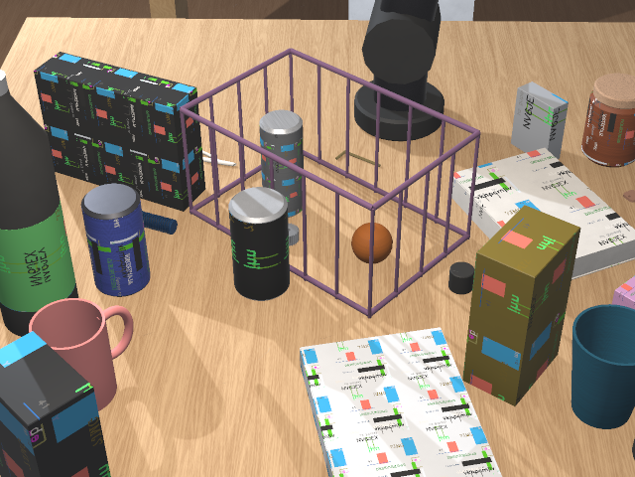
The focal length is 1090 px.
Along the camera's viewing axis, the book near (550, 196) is 54.0 in out.
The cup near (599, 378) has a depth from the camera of 41.8 in.
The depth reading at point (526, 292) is 41.1 in.
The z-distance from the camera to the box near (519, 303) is 41.6 in.
